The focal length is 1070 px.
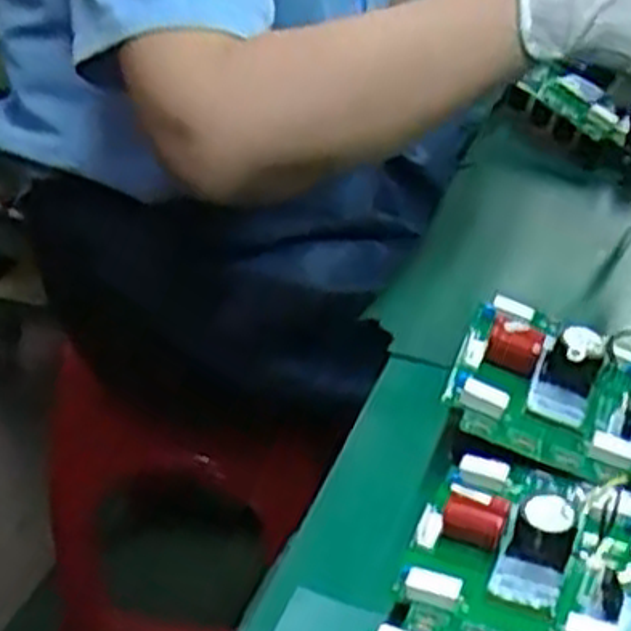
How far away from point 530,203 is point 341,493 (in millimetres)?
349

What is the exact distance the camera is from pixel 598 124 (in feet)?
2.715

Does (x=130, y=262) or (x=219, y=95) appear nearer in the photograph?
(x=219, y=95)

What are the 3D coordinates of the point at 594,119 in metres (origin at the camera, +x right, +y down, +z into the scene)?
(0.214, -0.148, 0.825)

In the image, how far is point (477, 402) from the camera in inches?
19.90

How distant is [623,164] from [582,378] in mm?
319

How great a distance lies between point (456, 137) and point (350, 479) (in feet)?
1.587

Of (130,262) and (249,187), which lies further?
(130,262)

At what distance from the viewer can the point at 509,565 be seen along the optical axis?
0.434 metres

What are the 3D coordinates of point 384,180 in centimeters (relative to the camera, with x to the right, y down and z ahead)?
(6.5, -12.2, 100.2)

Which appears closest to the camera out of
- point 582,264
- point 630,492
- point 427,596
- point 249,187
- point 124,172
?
point 427,596

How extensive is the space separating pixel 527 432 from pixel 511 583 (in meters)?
0.091

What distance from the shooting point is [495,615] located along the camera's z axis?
421 millimetres

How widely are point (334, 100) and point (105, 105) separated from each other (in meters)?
0.277

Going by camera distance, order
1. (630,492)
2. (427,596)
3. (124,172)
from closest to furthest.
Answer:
1. (427,596)
2. (630,492)
3. (124,172)

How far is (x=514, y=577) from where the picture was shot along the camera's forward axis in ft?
1.408

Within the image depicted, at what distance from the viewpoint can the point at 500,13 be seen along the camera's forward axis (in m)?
0.623

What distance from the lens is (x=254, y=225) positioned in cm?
85.6

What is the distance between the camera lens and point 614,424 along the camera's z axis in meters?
0.521

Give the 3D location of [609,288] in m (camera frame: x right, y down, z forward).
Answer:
(0.194, -0.018, 0.698)

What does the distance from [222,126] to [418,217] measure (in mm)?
415

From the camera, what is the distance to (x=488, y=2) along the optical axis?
0.633 metres

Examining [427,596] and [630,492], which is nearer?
[427,596]
